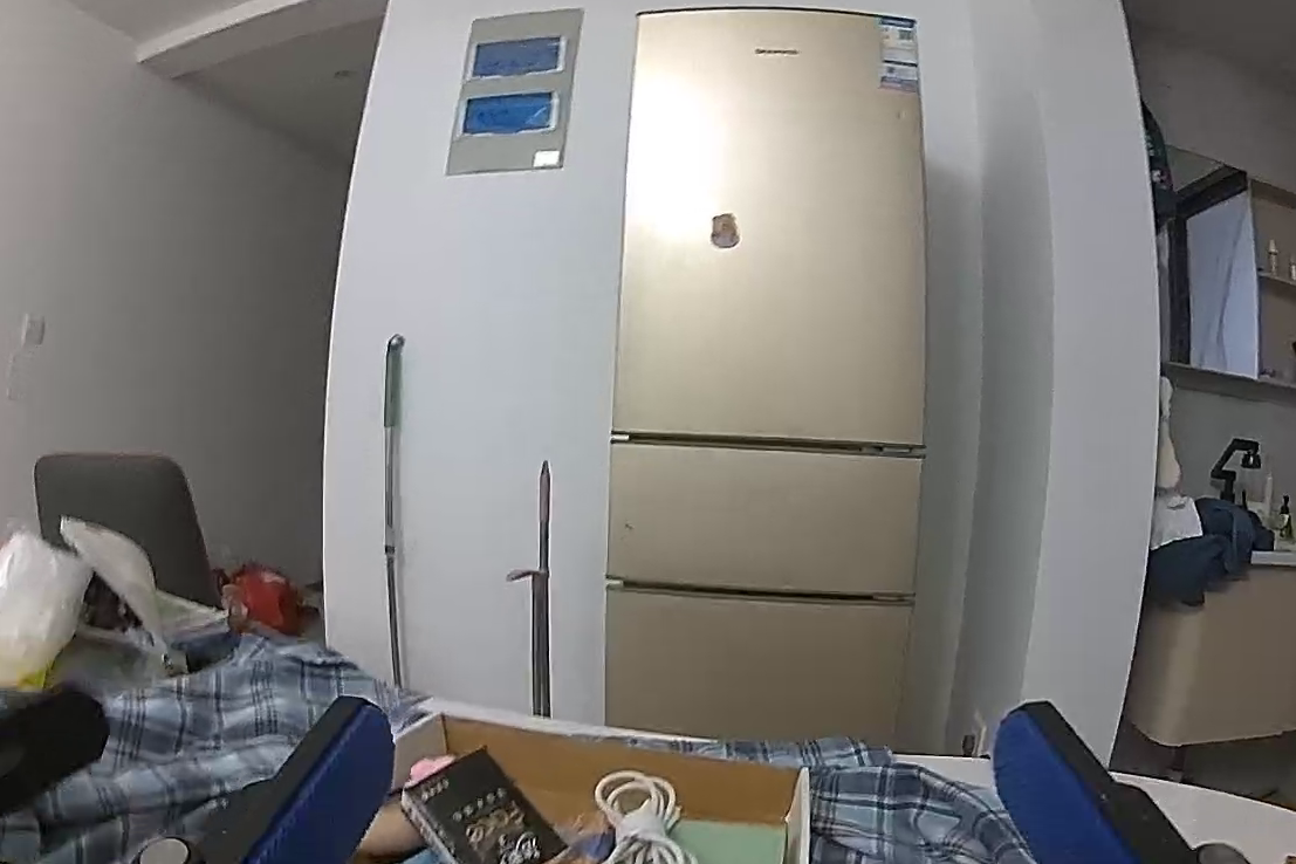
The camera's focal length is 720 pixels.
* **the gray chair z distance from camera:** 35.8 in.
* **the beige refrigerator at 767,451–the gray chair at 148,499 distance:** 40.1 in.
